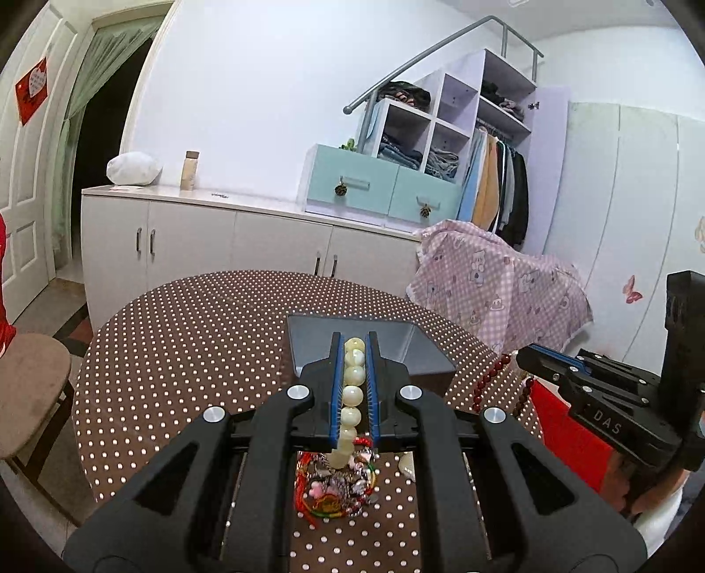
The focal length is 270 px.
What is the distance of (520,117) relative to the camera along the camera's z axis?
4.179 ft

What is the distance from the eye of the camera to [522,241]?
1.352m

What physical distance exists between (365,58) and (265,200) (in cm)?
100.5

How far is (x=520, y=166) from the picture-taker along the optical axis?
123.7cm

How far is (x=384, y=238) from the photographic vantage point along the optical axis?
111.7 cm

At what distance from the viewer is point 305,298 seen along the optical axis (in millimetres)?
449

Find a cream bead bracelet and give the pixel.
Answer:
(353,397)

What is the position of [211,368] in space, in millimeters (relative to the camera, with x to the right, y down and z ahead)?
(-141, 95, 231)

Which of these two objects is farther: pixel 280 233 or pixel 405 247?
pixel 405 247

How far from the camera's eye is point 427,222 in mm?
1246

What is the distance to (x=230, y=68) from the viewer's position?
3.426ft

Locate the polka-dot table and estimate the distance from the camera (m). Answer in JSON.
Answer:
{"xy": [186, 351], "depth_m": 0.240}

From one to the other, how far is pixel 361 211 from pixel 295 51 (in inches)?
39.67

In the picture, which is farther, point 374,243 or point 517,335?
point 374,243

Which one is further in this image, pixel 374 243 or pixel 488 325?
pixel 374 243

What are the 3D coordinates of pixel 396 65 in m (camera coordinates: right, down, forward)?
(0.246, -1.223, 1.257)

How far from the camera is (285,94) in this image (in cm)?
118.6

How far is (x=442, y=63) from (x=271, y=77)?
3.467 ft

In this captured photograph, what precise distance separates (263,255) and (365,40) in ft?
4.448
